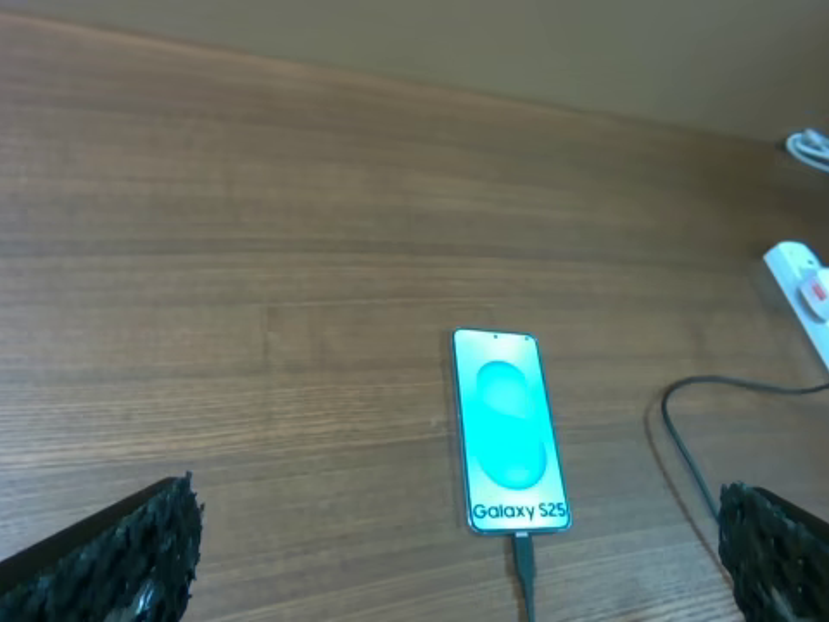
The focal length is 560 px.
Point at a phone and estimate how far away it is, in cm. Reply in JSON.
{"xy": [517, 501], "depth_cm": 35.7}
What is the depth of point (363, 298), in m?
0.413
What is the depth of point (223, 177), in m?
0.430
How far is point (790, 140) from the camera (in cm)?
81.0
